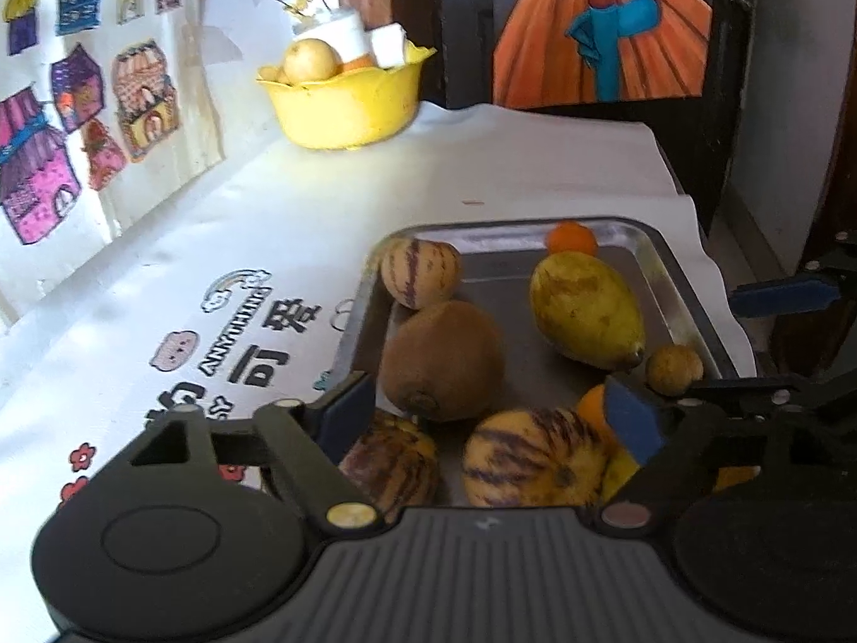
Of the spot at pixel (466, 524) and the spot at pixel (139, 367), the spot at pixel (466, 524) is higher.
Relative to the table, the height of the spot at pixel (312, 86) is 8.9 centimeters.
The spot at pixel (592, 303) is 4.6 centimeters above the table.
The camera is 18.4 centimeters above the table.
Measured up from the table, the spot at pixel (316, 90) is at 8.4 centimeters.
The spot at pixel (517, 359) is 0.0 centimeters above the table.
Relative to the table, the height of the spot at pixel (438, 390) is 3.2 centimeters.
